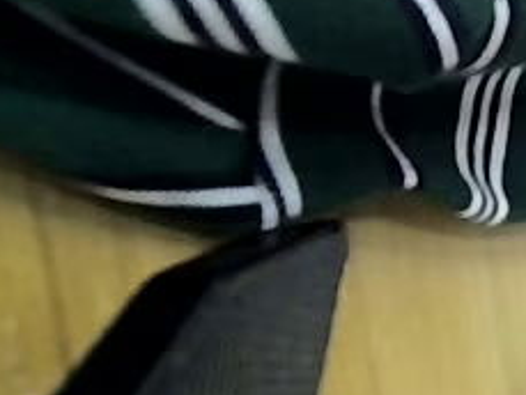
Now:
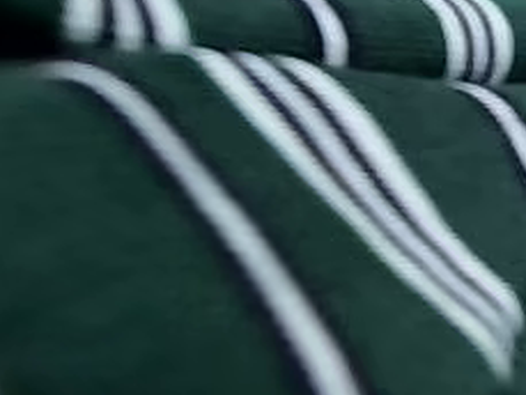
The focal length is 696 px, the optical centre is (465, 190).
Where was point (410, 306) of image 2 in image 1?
moved
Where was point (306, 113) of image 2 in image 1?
moved
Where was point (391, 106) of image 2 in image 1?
moved
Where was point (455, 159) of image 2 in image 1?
moved
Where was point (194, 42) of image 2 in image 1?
moved
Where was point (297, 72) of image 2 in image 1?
moved
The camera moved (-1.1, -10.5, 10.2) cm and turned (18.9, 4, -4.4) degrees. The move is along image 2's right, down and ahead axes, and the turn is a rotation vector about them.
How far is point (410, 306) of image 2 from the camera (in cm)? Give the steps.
Same point in image 1: it moved, so can't triangulate
Depth ≈ 6.2 cm
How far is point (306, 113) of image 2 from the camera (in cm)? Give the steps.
Same point in image 1: it moved, so can't triangulate
Depth ≈ 6.2 cm
